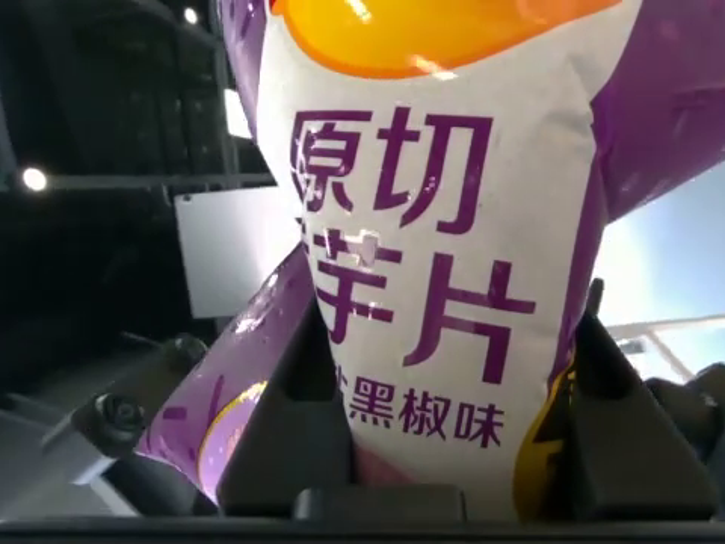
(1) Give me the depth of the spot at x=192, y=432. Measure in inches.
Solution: roughly 4.7in
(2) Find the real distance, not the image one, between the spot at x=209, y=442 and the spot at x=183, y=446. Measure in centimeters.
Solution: roughly 1.1cm
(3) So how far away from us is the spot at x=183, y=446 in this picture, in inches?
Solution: roughly 4.8in
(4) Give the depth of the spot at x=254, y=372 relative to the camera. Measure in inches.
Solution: roughly 4.3in
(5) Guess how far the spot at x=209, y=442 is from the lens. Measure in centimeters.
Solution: roughly 11.4cm
